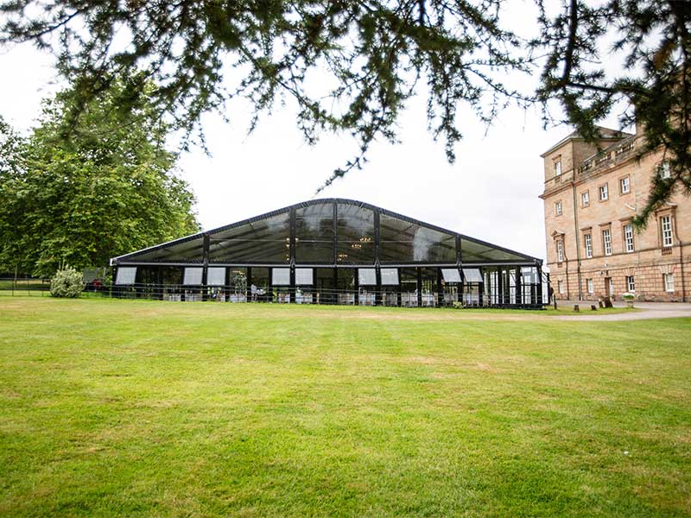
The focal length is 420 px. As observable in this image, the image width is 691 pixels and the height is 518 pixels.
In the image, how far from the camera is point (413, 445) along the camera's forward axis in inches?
153

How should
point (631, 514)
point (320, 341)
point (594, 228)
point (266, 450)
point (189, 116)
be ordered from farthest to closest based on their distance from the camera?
1. point (594, 228)
2. point (320, 341)
3. point (189, 116)
4. point (266, 450)
5. point (631, 514)

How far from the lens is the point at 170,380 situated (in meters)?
5.74

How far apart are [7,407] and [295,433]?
125 inches

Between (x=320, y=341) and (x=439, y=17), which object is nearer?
(x=439, y=17)

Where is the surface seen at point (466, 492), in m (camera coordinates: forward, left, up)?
(3.15, -0.92, -1.77)

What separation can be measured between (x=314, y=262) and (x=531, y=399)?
69.3 ft

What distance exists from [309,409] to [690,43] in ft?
15.4

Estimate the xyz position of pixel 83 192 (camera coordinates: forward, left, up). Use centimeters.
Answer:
(2294, 1443, 368)

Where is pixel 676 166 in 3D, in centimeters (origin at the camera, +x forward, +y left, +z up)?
(341, -272, 76)

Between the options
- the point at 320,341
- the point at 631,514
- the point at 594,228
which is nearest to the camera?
the point at 631,514

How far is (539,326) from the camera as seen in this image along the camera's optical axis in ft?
43.7

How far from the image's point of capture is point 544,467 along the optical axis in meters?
3.52

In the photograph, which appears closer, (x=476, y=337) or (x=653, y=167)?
(x=653, y=167)

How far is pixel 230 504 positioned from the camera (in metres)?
2.94

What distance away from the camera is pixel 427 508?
116 inches

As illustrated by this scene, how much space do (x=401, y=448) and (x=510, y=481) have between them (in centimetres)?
95

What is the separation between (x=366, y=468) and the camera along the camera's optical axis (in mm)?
3460

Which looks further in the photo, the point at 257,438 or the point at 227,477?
the point at 257,438

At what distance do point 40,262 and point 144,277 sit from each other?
532 cm

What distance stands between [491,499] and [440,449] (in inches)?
30.6

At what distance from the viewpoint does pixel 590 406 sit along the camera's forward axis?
5024mm

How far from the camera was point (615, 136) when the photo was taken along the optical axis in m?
3.60
